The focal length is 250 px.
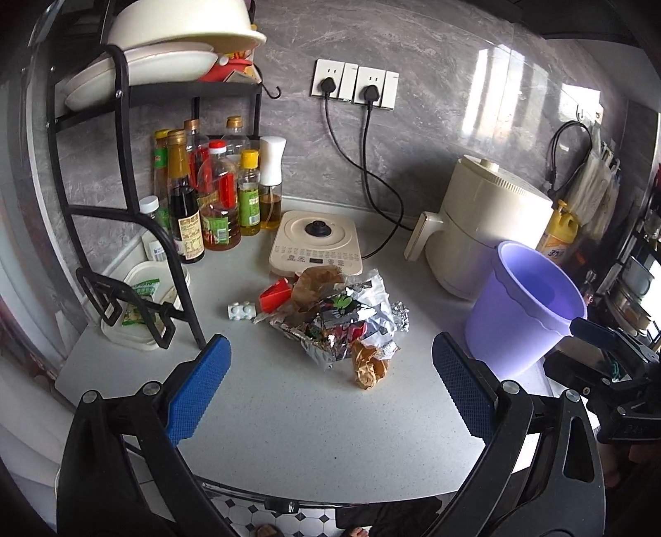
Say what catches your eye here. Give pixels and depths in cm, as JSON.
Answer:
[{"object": "small white blister pack", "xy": [243, 311], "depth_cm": 35.0}, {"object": "cream air fryer", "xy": [488, 231], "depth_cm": 36.9}, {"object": "crumpled brown wad", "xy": [370, 366], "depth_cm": 29.2}, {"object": "black rack", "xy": [124, 174], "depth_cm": 15.6}, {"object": "cream induction plate", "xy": [316, 244], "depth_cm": 49.7}, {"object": "counter", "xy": [289, 434], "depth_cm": 24.0}]

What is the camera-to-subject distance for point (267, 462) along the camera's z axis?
208 mm

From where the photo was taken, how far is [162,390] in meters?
0.063

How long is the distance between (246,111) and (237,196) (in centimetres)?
20.0

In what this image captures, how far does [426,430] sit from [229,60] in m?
0.588

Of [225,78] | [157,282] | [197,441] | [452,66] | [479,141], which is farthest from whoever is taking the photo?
[479,141]

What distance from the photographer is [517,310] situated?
0.838ft

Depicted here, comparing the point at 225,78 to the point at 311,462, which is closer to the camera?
the point at 311,462

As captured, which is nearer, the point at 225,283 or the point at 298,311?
the point at 298,311

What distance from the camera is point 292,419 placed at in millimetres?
256

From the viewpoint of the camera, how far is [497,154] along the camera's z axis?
1.585 feet

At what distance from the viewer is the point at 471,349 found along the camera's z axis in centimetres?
35.0

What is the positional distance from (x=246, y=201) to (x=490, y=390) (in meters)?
0.504

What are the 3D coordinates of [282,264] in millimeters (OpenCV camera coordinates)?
(-82, -2, 432)

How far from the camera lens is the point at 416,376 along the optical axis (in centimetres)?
32.2

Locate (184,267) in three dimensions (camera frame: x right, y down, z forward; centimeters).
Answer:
(-25.5, 0.4, 39.6)

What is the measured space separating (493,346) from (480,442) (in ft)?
0.474

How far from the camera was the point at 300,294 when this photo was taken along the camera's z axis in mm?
366
